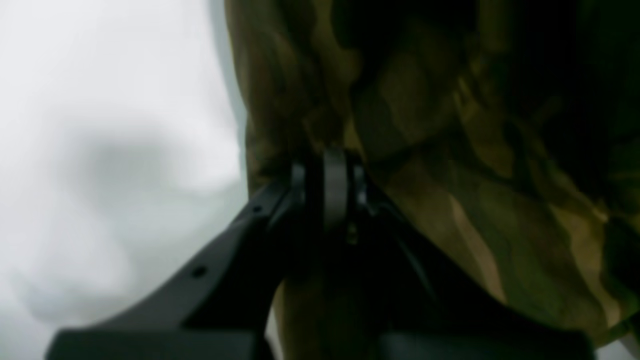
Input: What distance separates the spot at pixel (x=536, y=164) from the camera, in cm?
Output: 14.1 cm.
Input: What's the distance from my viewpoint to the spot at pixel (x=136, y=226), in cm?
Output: 12.7 cm.
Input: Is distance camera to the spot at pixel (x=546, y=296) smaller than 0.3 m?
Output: Yes.
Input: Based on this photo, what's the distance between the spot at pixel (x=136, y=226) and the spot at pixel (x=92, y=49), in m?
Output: 0.083 m.
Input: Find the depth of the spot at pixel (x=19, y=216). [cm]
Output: 11.8 cm.
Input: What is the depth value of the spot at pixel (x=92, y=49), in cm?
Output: 12.1 cm.
